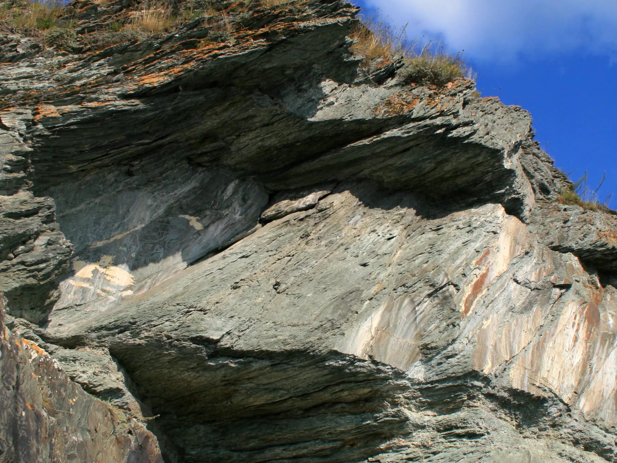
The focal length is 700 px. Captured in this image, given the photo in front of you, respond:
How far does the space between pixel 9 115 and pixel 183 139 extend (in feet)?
7.07

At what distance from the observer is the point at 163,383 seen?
28.2 ft

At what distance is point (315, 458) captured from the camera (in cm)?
898

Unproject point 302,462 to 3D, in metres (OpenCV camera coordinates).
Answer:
(-0.07, 2.98, 9.07)

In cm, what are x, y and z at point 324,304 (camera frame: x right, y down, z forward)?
(20, 88, 858)

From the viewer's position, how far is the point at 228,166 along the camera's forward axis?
32.7 feet

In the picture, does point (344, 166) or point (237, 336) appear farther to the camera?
point (344, 166)

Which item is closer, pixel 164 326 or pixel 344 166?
pixel 164 326

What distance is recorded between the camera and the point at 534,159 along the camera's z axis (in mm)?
11266

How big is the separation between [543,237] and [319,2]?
4.69 metres

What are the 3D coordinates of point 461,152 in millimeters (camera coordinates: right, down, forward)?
(2068, -1060, 9485)

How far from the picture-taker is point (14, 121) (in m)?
8.68

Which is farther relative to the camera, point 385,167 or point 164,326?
point 385,167

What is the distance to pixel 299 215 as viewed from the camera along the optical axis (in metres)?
9.68

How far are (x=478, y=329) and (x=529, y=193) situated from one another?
2.79m

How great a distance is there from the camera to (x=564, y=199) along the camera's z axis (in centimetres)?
1110

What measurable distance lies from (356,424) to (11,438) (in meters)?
4.27

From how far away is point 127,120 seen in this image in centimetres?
899

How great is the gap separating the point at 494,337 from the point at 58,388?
16.8 ft

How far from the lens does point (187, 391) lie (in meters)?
8.69

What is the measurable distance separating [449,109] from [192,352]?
4645mm
